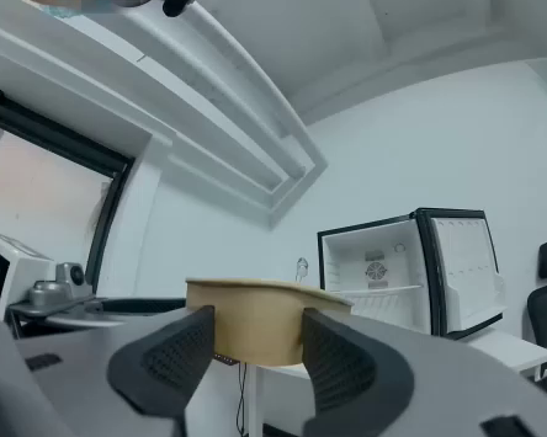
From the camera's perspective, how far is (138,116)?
2.245 feet

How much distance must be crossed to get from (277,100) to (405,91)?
1.115m

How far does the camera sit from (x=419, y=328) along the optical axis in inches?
22.49

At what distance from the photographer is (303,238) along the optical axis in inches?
49.14

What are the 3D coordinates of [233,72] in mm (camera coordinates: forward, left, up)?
(1460, 355, 1373)

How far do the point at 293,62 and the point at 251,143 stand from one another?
1.107 meters

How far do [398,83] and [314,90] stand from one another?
2.743ft

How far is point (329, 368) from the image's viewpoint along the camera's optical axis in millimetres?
78

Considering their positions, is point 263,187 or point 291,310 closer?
point 291,310

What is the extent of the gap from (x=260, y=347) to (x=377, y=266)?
87.3cm

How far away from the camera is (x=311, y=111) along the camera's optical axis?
5.396 ft

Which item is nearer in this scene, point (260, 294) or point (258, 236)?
point (260, 294)

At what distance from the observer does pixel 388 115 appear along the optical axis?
1159mm

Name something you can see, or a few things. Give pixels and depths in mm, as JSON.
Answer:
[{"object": "mini fridge", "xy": [410, 268], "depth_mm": 716}]

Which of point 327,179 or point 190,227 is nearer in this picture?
point 190,227

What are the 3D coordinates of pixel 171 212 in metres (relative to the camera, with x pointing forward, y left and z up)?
(0.824, 0.489, 0.031)

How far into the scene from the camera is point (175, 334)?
68 mm

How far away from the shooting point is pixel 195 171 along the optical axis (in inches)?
39.16
